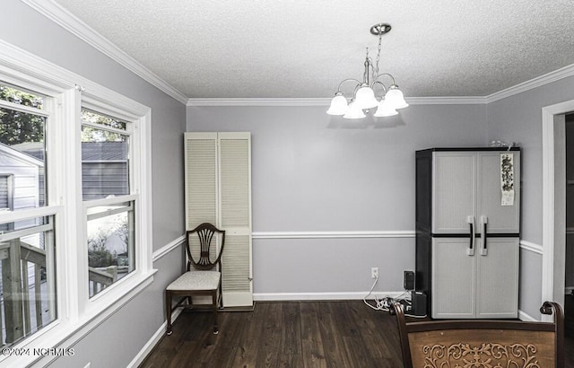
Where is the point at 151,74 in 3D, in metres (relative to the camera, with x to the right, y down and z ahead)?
(-1.24, -1.01, 2.80)

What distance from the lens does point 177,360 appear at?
2670mm

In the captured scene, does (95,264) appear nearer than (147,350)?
Yes

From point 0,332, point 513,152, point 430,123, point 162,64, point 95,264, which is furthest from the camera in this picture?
point 430,123

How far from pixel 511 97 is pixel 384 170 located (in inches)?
62.4

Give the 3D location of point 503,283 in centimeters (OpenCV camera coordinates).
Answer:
(235, 108, 332)

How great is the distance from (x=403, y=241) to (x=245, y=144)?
2.34 metres

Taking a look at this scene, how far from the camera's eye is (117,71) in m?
2.33

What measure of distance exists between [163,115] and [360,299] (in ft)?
10.5

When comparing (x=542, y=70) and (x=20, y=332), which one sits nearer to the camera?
(x=20, y=332)

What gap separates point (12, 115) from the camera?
1.53m

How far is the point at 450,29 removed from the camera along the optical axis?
199 cm

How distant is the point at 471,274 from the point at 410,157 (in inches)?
59.0

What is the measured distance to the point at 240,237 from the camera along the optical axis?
3689mm

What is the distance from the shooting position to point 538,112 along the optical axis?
10.1 ft

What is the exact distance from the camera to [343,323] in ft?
10.8

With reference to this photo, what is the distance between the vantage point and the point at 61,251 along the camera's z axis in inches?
72.2

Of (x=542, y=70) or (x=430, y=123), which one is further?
(x=430, y=123)

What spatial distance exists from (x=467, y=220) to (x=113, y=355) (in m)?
3.50

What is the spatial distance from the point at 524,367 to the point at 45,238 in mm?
2473

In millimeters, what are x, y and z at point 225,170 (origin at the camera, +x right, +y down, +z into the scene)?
(-739, -167, 3674)

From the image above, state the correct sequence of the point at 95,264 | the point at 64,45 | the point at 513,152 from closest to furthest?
the point at 64,45, the point at 95,264, the point at 513,152

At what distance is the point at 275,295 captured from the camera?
12.8 feet
